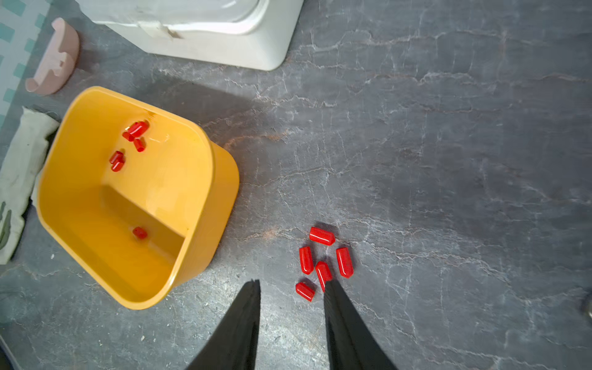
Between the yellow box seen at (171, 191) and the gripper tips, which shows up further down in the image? the gripper tips
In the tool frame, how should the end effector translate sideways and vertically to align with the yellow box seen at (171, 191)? 6 inches left, 2 inches down
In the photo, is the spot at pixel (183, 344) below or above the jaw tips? below
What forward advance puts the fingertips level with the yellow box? about 7 inches
